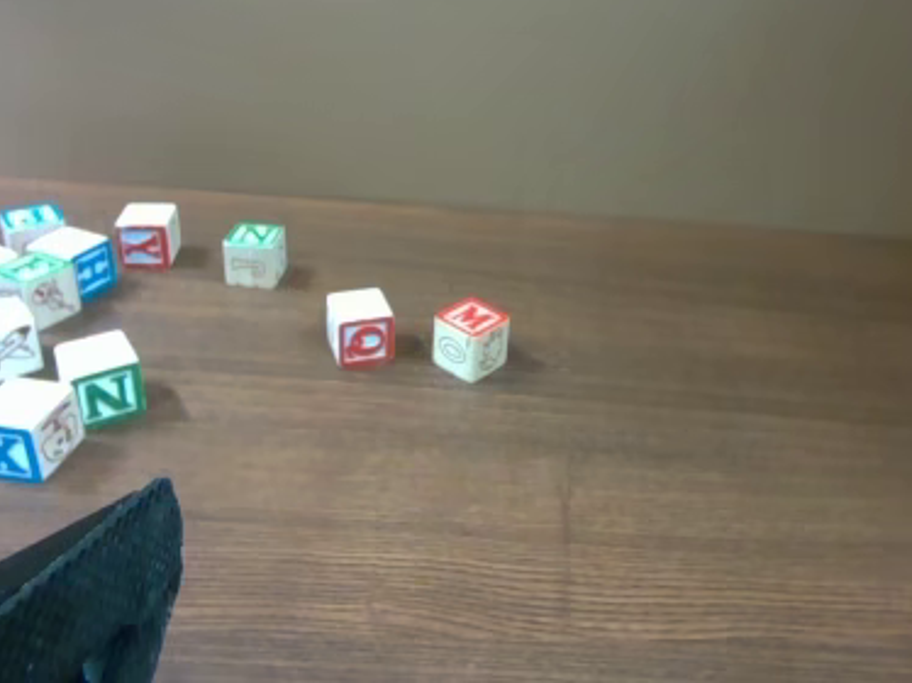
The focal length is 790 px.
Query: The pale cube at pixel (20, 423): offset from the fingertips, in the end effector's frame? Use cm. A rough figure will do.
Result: 22 to the left; 13 down; 19 forward
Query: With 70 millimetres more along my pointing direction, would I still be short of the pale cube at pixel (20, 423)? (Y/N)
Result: Y
